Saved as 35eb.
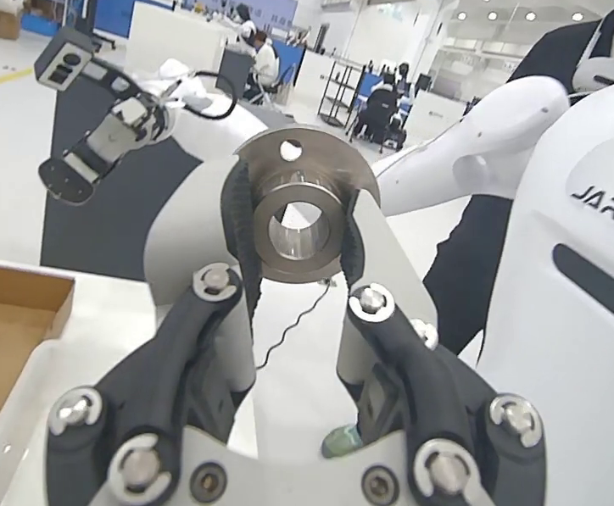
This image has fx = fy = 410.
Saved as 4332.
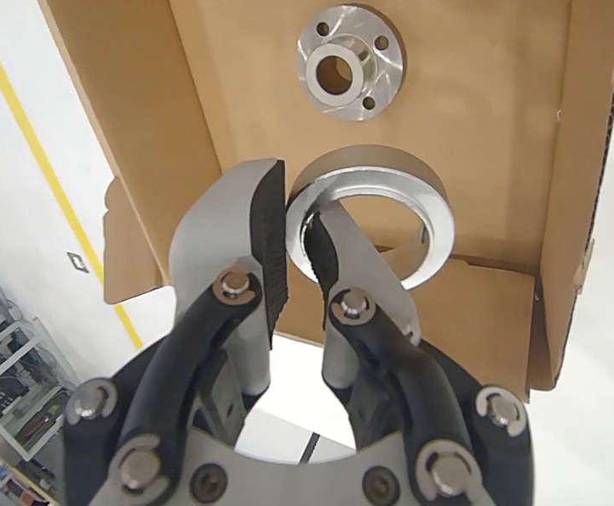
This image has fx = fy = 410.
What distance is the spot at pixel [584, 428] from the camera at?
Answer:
27.8cm
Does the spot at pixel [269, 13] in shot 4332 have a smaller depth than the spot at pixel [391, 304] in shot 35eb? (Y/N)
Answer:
N
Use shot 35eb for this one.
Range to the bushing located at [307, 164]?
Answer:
13.2cm
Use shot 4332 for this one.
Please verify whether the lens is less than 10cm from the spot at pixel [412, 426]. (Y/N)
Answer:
Y
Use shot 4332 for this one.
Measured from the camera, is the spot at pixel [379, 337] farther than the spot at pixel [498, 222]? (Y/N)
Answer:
N
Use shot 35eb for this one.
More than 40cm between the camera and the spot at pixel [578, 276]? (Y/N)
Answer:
N
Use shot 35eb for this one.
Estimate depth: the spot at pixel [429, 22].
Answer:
684.1cm
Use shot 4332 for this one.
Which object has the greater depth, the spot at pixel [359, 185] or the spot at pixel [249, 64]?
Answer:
The spot at pixel [249, 64]
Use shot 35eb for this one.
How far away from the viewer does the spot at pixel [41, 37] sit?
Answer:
497.3cm
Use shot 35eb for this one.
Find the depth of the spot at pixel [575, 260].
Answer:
28.9cm
